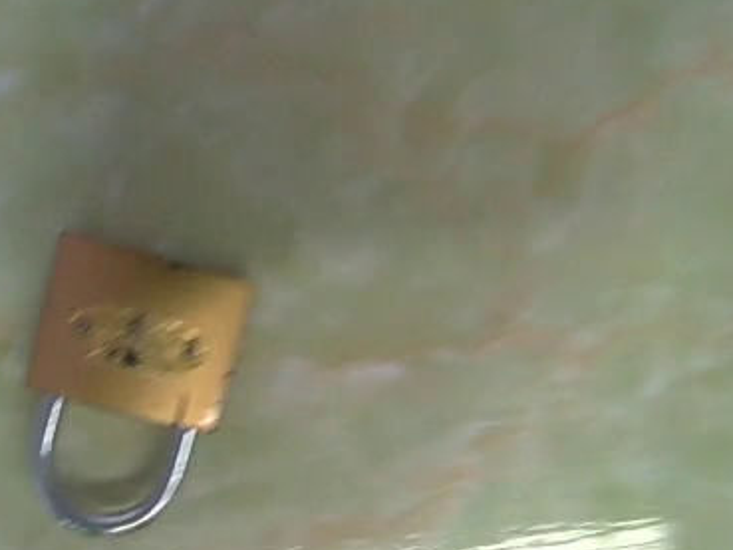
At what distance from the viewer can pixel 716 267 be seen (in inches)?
9.07

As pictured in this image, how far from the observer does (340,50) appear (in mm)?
207

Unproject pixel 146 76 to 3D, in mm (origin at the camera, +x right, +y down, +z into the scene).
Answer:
(-56, -50, 197)

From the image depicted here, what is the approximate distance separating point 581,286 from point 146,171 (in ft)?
0.40

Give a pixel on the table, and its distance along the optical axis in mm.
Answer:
(628, 161), 224 mm

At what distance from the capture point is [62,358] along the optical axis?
0.18 m

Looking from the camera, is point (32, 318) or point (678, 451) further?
point (678, 451)

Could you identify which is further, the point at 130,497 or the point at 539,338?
the point at 539,338

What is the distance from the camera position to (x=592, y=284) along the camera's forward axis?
22.3 cm

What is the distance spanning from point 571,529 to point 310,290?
4.01 inches

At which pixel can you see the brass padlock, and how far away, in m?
(136, 342), 0.183 m

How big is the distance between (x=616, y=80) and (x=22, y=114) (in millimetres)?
157

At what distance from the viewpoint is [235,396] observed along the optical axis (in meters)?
0.20

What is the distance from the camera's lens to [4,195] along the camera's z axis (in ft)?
0.62

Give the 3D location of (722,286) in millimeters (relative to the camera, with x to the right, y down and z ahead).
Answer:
(101, 4, 231)

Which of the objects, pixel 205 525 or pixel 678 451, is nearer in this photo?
pixel 205 525

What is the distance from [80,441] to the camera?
0.19 metres

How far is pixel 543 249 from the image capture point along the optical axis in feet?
0.72

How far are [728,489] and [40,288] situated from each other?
0.20m
